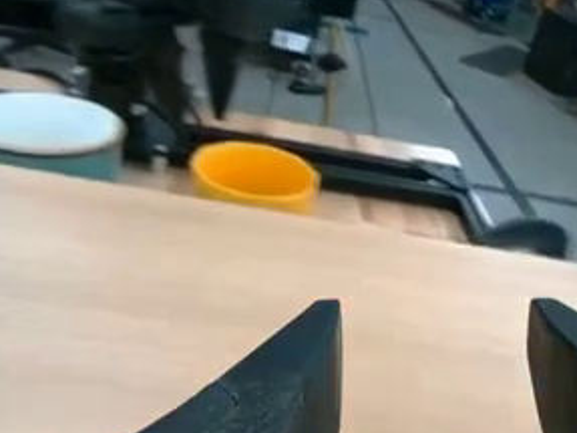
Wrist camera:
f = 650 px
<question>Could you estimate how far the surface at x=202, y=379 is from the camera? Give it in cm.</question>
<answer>21.7 cm</answer>
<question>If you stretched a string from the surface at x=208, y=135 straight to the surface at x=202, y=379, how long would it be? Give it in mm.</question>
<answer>520 mm</answer>
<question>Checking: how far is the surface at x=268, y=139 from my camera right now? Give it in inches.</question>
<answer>29.4 in</answer>
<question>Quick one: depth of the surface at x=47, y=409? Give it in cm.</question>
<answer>19.8 cm</answer>
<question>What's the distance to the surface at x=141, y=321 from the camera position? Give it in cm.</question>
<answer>23.8 cm</answer>
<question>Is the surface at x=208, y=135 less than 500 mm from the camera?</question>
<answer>no</answer>
